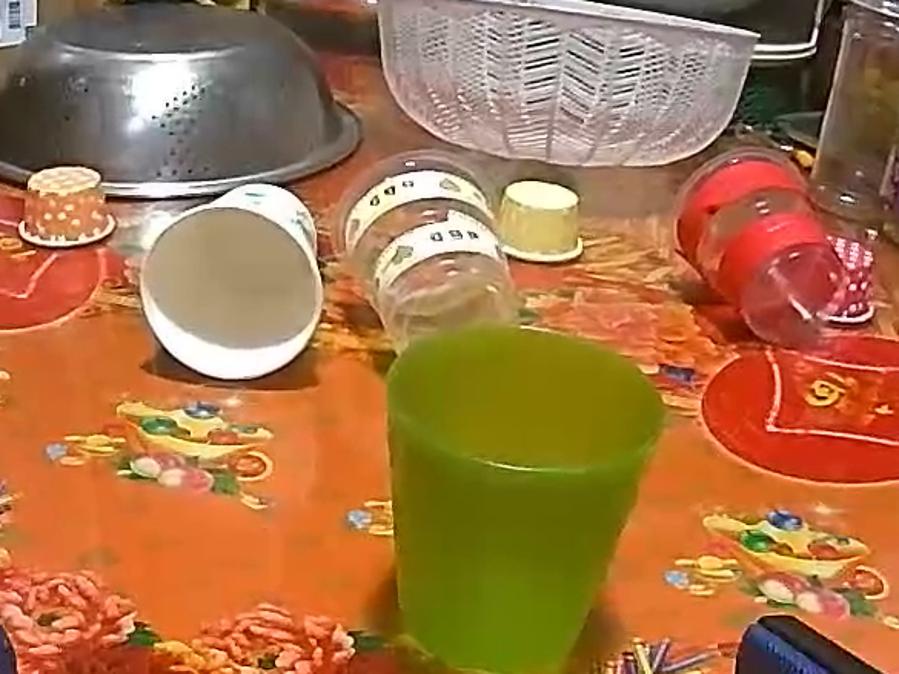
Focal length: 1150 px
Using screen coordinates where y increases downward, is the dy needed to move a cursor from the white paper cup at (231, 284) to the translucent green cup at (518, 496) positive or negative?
Positive.
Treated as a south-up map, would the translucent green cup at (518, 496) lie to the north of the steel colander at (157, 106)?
Yes.
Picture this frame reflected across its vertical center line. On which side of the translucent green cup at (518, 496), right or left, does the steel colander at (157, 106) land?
Right.
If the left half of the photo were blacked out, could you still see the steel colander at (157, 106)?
No.
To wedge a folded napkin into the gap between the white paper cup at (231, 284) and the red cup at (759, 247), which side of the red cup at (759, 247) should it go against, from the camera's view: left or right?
Left.
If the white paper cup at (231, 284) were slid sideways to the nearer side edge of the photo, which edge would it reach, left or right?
Left.
